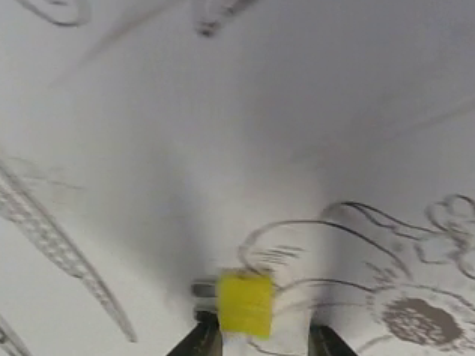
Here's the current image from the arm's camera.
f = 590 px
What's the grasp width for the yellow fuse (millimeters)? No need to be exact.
13

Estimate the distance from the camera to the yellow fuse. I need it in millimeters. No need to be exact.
137

